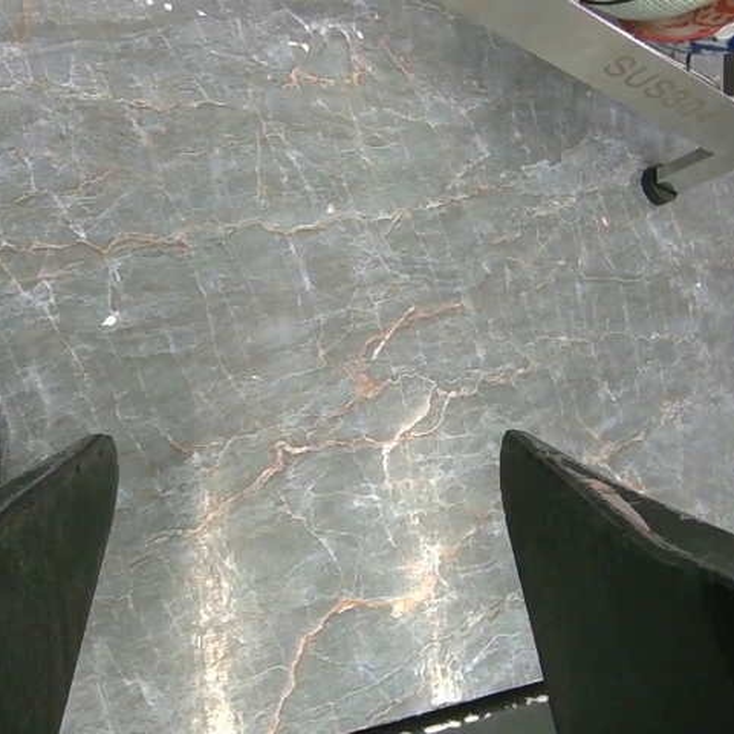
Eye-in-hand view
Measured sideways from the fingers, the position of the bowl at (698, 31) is 17.4 cm to the right.
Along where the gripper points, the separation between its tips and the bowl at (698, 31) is 21.9 cm.
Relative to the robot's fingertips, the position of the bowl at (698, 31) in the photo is higher.
